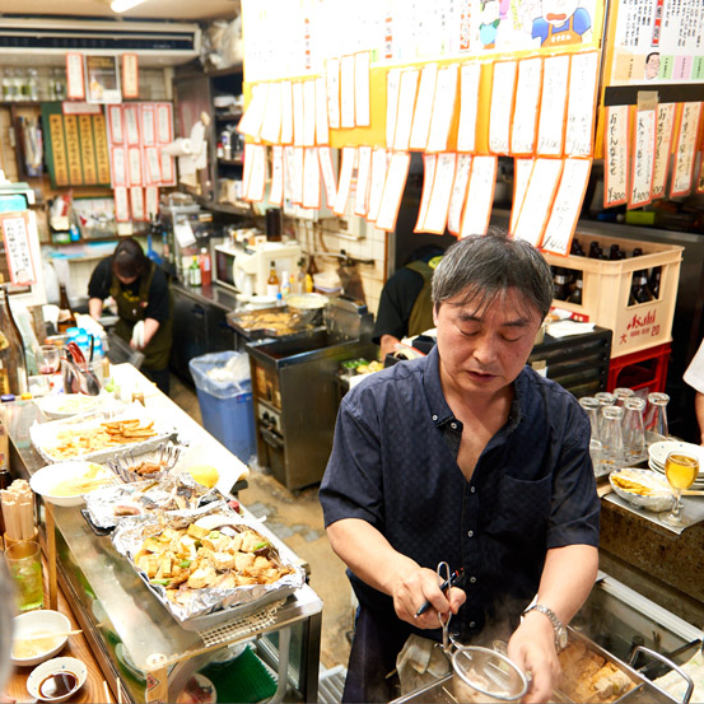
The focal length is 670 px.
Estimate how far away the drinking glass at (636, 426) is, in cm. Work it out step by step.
Edges: (634, 396), (634, 463)
True size ≈ 27.4 cm
Size in the image = 463 − 396 = 67 px
Distance = focal length × true size / size in the image = 670 × 27.4 / 67 = 274.0 cm
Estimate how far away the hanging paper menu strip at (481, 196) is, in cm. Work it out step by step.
Edges: (488, 155), (472, 234)
True size ≈ 37.8 cm
Size in the image = √((488 − 472)² + (234 − 155)²) = 81 px
Distance = focal length × true size / size in the image = 670 × 37.8 / 81 = 312.7 cm
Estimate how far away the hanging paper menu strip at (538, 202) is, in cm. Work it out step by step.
Edges: (550, 158), (525, 240)
True size ≈ 36.5 cm
Size in the image = √((550 − 525)² + (240 − 158)²) = 86 px
Distance = focal length × true size / size in the image = 670 × 36.5 / 86 = 284.4 cm
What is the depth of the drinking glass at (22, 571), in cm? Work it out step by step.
Edges: (21, 540), (32, 610)
True size ≈ 20.6 cm
Size in the image = √((32 − 21)² + (610 − 540)²) = 71 px
Distance = focal length × true size / size in the image = 670 × 20.6 / 71 = 194.4 cm
